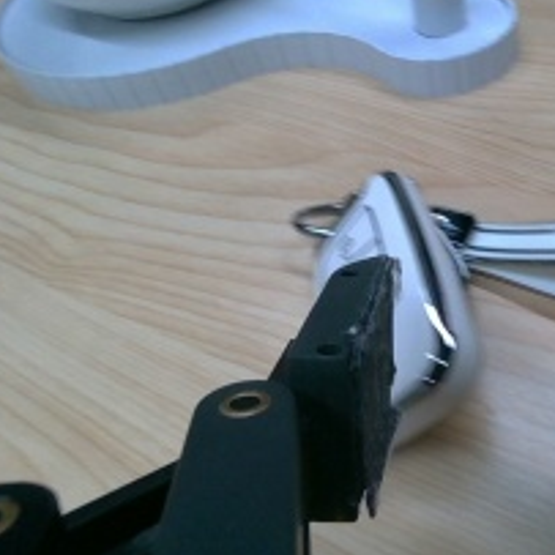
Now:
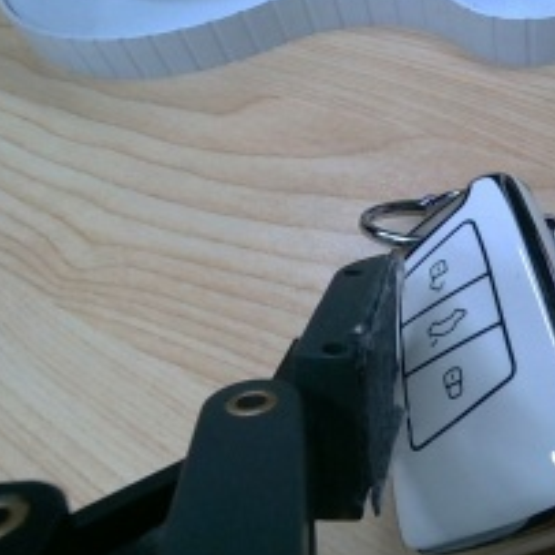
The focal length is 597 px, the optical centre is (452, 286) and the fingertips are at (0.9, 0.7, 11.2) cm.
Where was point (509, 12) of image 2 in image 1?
[418, 55]
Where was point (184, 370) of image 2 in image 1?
[154, 327]
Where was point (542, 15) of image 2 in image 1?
[443, 57]
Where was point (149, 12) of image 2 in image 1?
[123, 55]
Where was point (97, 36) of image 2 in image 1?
[80, 75]
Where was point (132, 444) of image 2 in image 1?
[112, 382]
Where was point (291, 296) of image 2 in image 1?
[241, 271]
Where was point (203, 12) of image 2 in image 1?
[170, 56]
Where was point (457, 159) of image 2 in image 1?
[373, 167]
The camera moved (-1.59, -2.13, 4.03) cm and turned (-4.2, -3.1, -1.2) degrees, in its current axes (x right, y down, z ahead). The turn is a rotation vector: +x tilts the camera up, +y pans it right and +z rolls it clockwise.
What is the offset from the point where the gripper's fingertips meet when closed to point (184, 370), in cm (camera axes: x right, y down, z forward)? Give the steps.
In image 1: (154, 327)
Lens distortion: small
Corrected for the turn = (154, 327) rotated by (4.2, 3.1, 1.2) degrees = (194, 277)
Parallax in y = 277 - 370 = -93 px
Pixels from centre = 277 - 286 = -9 px
Depth = (focal length · move down - pixels from centre · move ahead) / parallax = (597 · (-2.13) - (-9) · 4.03) / (-93) = (-1271.61 - (-36.27)) / (-93) = -1235.34 / (-93) = 13.3 cm
Right of the camera = (x - centre x) · depth / focal length = (184 - 452) · 13.3 / 597 = -6.0 cm
Down from the camera = (y - centre y) · depth / focal length = (370 - 286) · 13.3 / 597 = 1.9 cm
From the fingertips = (right, down, depth) - fingertips = (-6.0, 1.9, 13.3) - (0.9, 0.7, 11.2) = (-6.9, 1.2, 2.1) cm
Is that point where the fingertips would close? no
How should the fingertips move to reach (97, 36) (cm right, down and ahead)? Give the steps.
In image 1: (80, 75)
Lens distortion: small
Corrected for the turn = (80, 75) rotated by (4.2, 3.1, 1.2) degrees = (118, 25)
Parallax in x = 118 - 97 = 21 px
Pixels from centre = 118 - 452 = -334 px
Depth = (focal length · move right - pixels from centre · move ahead) / parallax = (597 · (-1.59) - (-334) · 4.03) / 21 = (-949.23 - (-1346.02)) / 21 = 396.79 / 21 = 18.9 cm
Right of the camera ≈ -11.4 cm
Down from the camera ≈ -8.0 cm
From the fingertips = (right, down, depth) - fingertips = (-11.4, -8.0, 18.9) - (0.9, 0.7, 11.2) = (-12.3, -8.7, 7.7) cm
Is that point where the fingertips would close? no
